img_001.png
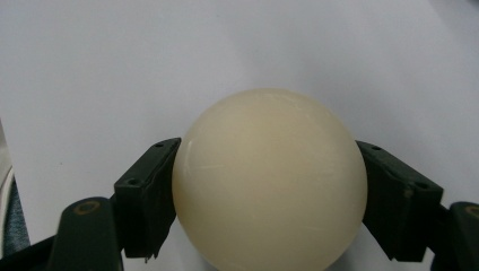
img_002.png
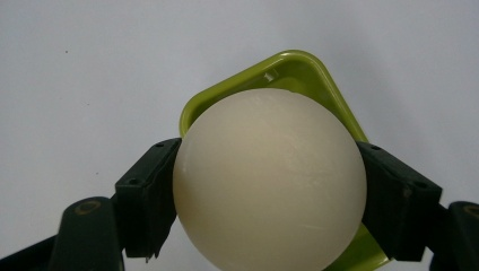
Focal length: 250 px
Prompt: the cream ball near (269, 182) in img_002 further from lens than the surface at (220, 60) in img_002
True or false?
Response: false

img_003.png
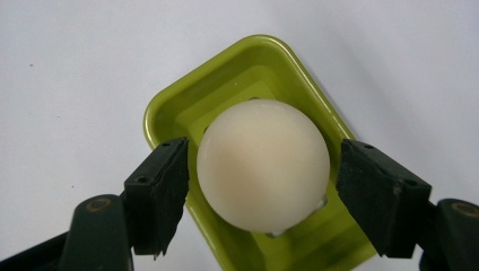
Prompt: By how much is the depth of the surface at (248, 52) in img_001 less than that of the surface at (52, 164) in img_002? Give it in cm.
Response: 5.6

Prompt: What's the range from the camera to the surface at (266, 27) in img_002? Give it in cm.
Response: 18.3

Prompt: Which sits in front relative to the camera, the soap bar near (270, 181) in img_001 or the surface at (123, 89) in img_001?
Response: soap bar near (270, 181) in img_001

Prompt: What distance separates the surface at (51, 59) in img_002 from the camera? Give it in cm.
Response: 18.9

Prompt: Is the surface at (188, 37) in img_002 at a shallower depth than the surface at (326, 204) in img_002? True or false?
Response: false

